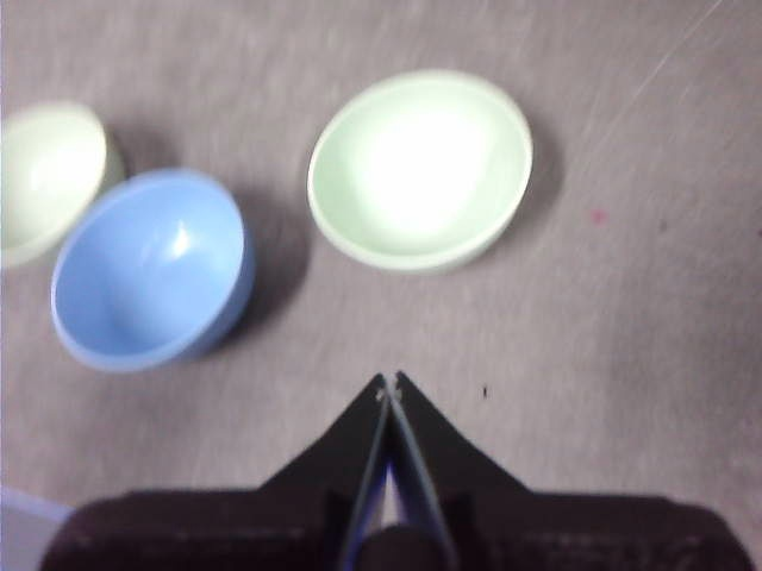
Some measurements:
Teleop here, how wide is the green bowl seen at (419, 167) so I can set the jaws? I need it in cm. 13.8 centimeters
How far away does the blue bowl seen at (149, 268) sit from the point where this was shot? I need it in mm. 404 millimeters
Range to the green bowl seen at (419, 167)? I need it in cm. 38.0 centimeters
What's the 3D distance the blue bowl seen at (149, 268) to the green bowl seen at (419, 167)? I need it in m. 0.215 meters
